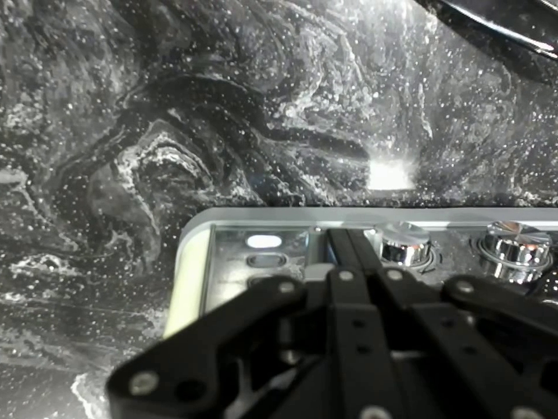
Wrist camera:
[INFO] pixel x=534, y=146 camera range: 9.9 in
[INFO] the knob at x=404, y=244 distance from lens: 7.8 in
